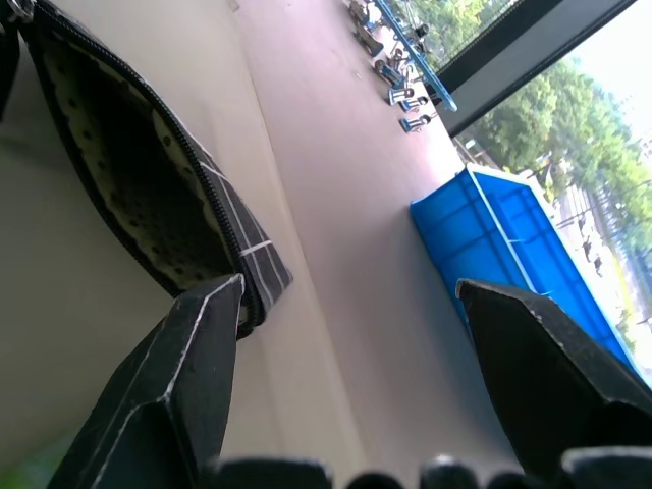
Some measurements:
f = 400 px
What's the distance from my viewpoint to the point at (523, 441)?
Estimated at 74 millimetres.
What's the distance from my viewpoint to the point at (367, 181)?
Estimated at 424 millimetres.
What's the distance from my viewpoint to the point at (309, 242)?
Estimated at 311 millimetres.
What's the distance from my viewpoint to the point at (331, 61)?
Estimated at 523 millimetres.
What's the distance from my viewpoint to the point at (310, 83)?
Estimated at 441 millimetres.
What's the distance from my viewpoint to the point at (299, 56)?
Estimated at 455 millimetres.
